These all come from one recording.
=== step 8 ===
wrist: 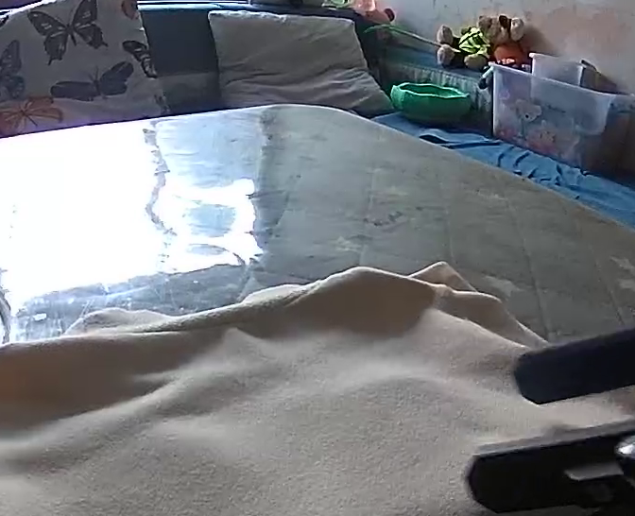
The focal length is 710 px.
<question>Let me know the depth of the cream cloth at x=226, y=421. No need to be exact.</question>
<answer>9 inches.</answer>
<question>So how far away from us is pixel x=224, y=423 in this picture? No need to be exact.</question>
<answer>8 inches.</answer>
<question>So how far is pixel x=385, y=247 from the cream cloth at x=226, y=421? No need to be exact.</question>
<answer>9 inches.</answer>
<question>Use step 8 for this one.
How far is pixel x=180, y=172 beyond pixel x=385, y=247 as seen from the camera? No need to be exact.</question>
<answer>4 inches.</answer>
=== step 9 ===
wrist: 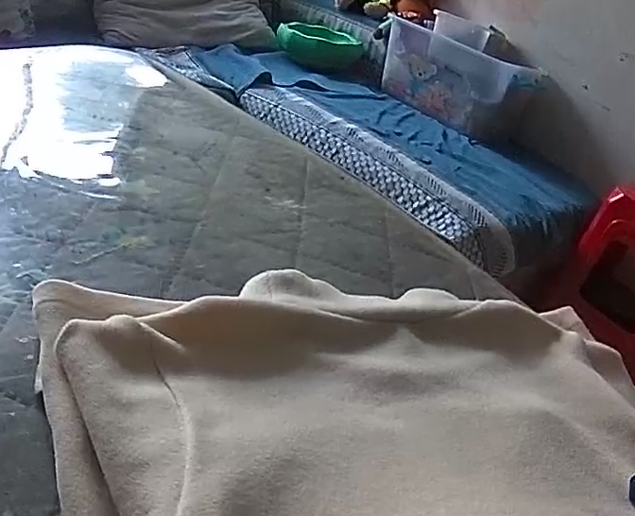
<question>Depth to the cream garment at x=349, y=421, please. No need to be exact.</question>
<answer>9 inches.</answer>
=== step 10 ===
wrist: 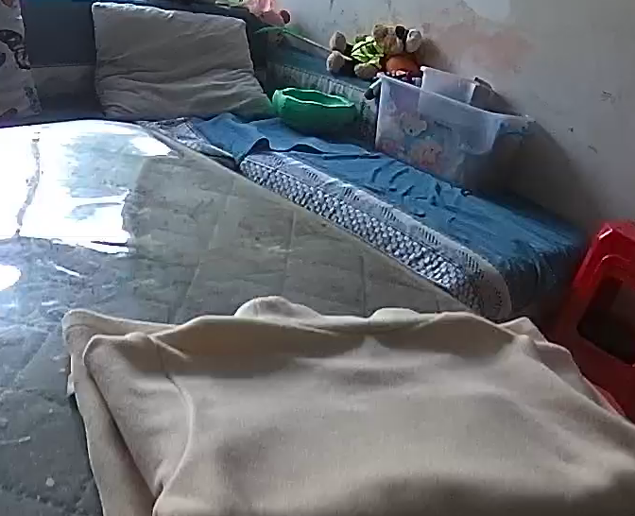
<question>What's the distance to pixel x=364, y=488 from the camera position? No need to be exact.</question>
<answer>8 inches.</answer>
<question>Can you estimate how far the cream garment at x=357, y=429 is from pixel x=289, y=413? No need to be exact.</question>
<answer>1 inch.</answer>
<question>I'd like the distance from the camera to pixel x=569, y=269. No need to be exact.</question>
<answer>71 inches.</answer>
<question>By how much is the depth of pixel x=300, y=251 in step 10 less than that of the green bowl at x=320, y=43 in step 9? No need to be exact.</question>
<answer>63 inches.</answer>
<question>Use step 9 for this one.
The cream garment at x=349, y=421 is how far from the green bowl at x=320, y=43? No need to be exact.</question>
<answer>79 inches.</answer>
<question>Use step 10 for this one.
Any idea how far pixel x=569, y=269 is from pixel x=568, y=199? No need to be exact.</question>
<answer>14 inches.</answer>
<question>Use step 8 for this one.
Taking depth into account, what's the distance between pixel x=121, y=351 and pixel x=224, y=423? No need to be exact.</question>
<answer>2 inches.</answer>
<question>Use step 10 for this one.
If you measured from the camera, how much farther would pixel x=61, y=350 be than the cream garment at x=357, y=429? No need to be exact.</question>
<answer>2 inches.</answer>
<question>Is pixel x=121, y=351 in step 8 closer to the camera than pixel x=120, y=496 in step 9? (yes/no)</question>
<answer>No.</answer>
